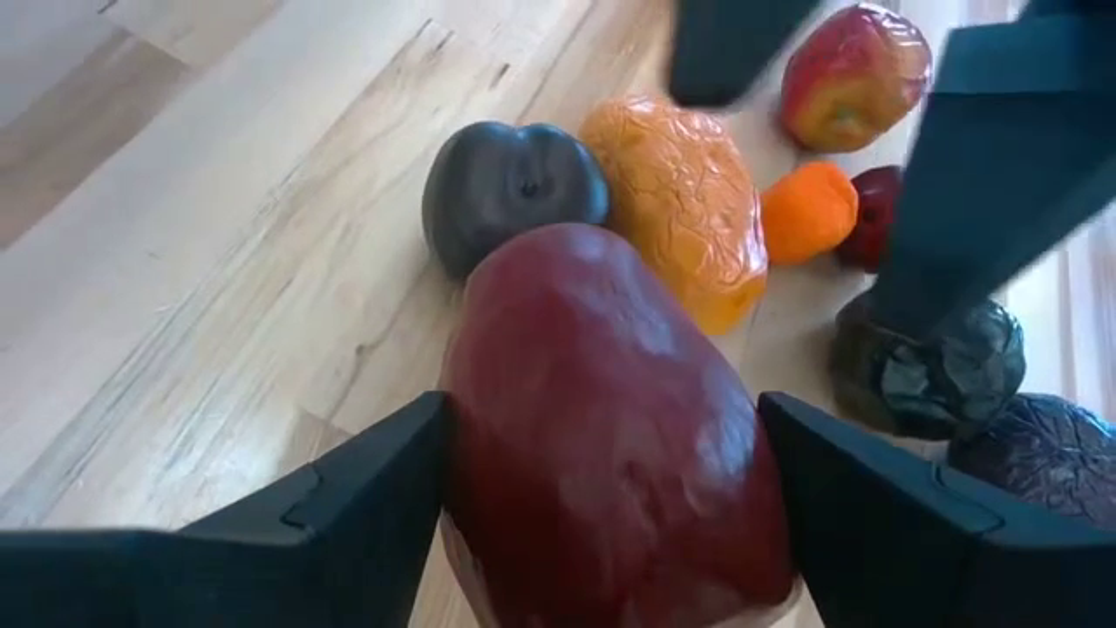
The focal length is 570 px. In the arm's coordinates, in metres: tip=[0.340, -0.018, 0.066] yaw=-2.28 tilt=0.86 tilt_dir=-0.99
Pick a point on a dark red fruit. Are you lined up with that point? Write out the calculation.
Dark red fruit: pixel (611, 428)
Going straight down, the gripper lands at: (613, 418)
Error right in the picture ≈ -0.011 m
Error up in the picture ≈ -0.011 m
Picture right, in the arm's axes = (cos(yaw), sin(yaw)) = (cos(-2.28), sin(-2.28)) = (-0.651, -0.759)
Picture up, in the arm's axes = (-sin(yaw), cos(yaw)) = (0.759, -0.651)
Move = error right × picture right + error up × picture up = -0.011 × (-0.651, -0.759) + (-0.011) × (0.759, -0.651) = (-0.001, 0.016) m
Target = tip + move = (0.340, -0.018) + (-0.001, 0.016) = (0.339, -0.002) m
Distance to move = √((-0.001)² + 0.016²) = 0.016 m
Lined up (within 0.02 m)? 0.016 < 0.02, so yes
